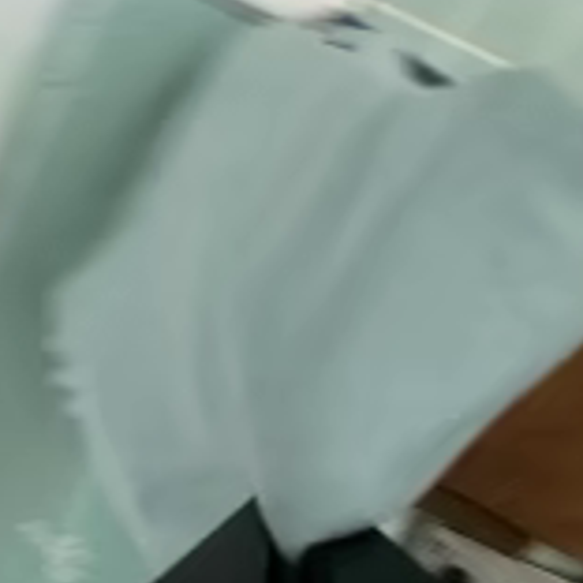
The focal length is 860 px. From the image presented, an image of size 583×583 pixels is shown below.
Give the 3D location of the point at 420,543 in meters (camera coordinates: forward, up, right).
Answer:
(0.497, -0.149, 0.076)

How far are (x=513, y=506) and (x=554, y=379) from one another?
0.254 ft

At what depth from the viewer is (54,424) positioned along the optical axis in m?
0.525

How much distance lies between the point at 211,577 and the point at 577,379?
0.384 meters

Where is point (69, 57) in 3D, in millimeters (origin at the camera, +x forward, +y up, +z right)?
(499, 133, -127)

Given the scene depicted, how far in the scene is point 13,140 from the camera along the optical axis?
20.22 inches

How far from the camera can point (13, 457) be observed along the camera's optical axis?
0.530 meters

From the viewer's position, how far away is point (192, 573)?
14.1cm

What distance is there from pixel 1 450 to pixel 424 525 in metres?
0.264

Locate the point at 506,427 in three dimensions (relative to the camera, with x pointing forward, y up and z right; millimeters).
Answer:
(487, -78, 123)

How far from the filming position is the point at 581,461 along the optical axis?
0.483 metres

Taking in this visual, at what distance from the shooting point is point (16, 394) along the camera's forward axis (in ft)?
1.730

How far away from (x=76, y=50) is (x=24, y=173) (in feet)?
0.257

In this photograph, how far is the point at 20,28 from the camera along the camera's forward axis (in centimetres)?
50.6

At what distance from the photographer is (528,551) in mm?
487

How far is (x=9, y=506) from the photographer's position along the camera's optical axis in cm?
53.3
